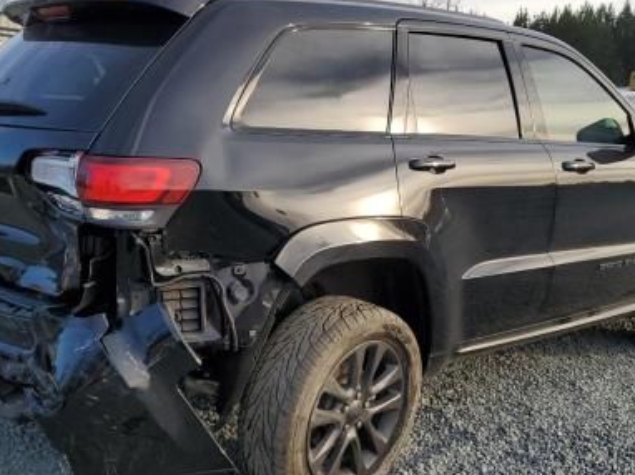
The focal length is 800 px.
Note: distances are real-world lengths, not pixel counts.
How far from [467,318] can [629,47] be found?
65.2 metres

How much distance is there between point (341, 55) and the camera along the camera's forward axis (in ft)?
9.99

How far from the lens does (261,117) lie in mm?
2749

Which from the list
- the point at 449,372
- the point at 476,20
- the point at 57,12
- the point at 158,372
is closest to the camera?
the point at 158,372

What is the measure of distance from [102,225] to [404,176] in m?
1.19

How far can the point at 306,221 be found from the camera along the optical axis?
8.93 ft

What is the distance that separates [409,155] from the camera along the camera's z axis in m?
3.11

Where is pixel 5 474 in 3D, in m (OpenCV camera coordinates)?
(-1.24, 0.94, 3.16)

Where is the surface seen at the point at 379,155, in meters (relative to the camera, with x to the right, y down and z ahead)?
(0.23, -0.31, 3.00)

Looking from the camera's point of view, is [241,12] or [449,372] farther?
[449,372]

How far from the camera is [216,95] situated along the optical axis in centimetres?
263

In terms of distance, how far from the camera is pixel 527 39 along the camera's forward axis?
3849 mm

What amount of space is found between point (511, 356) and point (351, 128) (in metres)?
2.26

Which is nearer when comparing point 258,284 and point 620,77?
point 258,284

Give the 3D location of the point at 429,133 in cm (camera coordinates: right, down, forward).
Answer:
(46, -42, 325)

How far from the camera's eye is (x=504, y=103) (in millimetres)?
3653

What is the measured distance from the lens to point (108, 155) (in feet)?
7.94

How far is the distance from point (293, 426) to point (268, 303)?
1.43 feet

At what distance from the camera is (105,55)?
9.16 ft

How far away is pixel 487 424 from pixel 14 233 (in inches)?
89.5

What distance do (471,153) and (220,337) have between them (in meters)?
1.42

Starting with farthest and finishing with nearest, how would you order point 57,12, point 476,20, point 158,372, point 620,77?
point 620,77, point 476,20, point 57,12, point 158,372

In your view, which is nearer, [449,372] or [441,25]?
[441,25]
